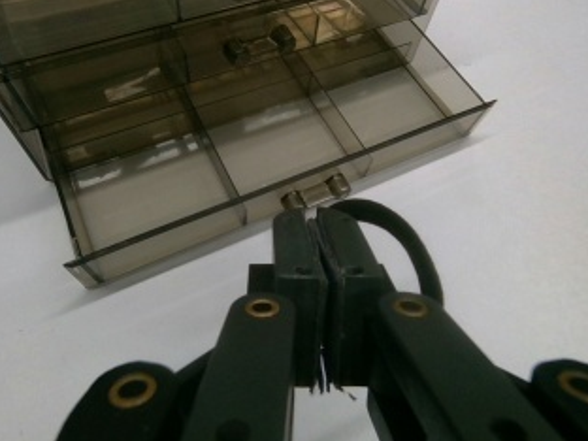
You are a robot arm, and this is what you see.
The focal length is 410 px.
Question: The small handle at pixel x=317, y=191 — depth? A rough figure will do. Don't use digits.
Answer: Twenty centimetres.

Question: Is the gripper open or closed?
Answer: Closed

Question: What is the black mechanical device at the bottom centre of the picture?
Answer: A robotic gripper

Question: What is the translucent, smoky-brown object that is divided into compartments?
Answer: A set of plastic drawers

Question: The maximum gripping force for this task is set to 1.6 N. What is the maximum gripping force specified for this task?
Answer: 1.6 N

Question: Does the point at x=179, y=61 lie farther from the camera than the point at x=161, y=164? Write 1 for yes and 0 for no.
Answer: 0

